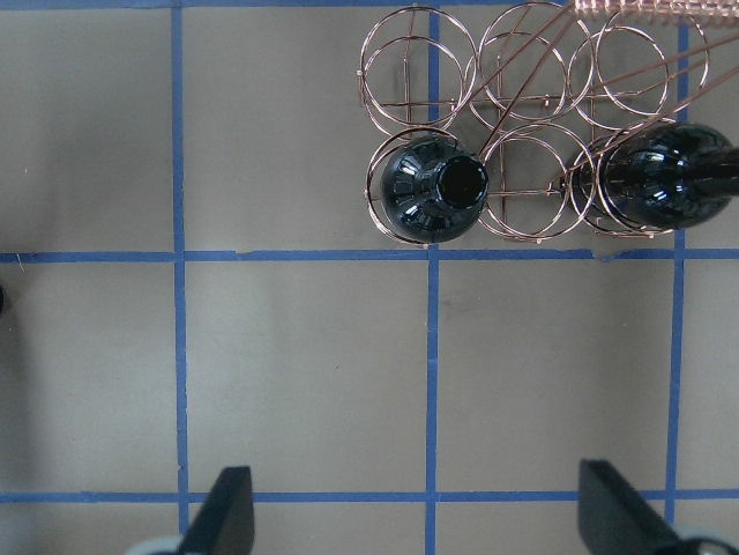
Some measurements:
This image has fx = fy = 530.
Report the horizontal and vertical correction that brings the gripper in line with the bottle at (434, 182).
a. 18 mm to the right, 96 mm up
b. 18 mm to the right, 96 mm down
a
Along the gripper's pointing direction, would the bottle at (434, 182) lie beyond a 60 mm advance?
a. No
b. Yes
b
